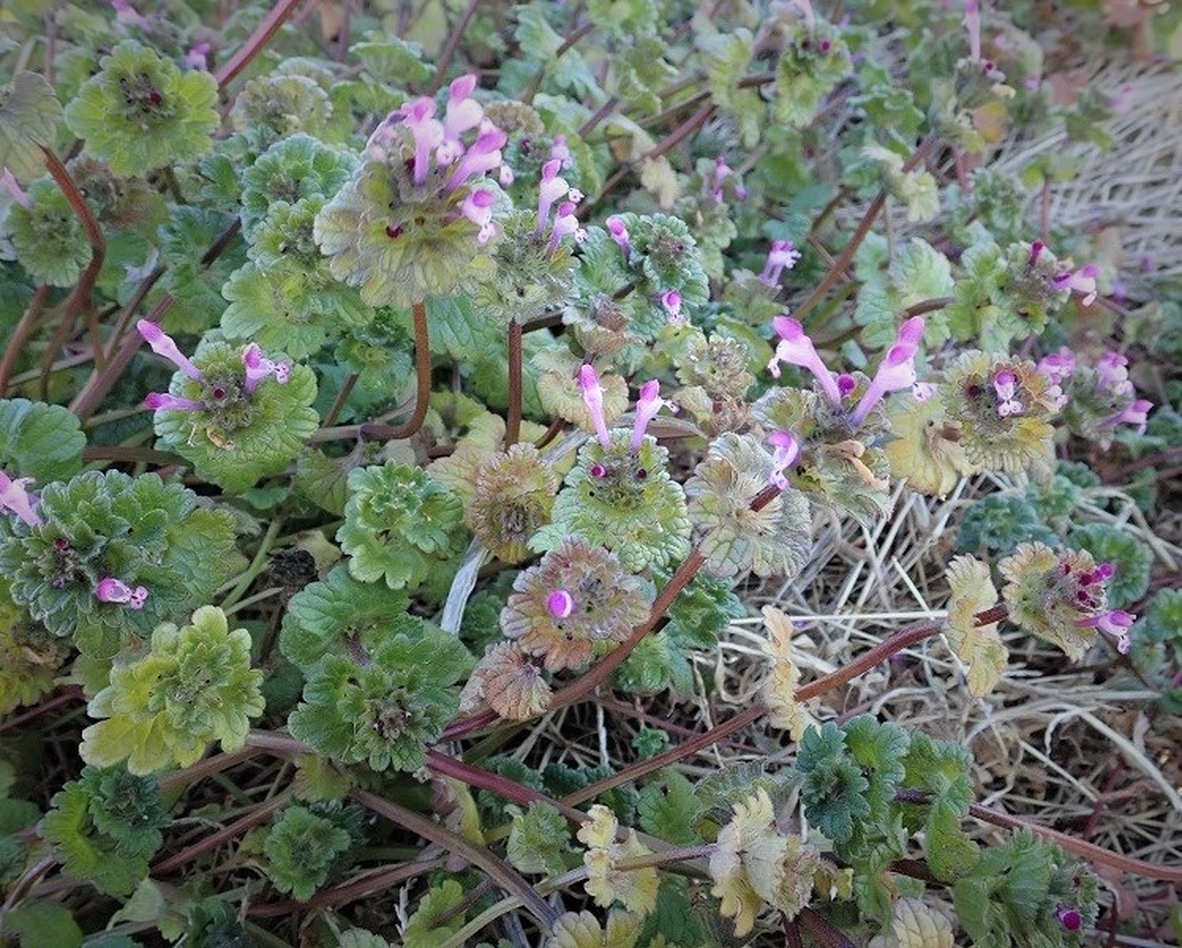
Q1. how far away is the leafy rosette at [177, 697] from the camera in this shot
Use a full sentence.
A1. In this image, the depth of the leafy rosette at [177, 697] is roughly 0.185 m.

Q2. How far into the scene is the cluster of pink flower at [846, 383], counting from the camera? Use a full sentence.
A2. The distance from the camera to the cluster of pink flower at [846, 383] is 0.188 m.

Q3. Could you estimate how far the pink flower at [893, 368] is from the camera? Use a full sentence.
A3. Seen from the camera, the pink flower at [893, 368] lies at a depth of 0.183 m.

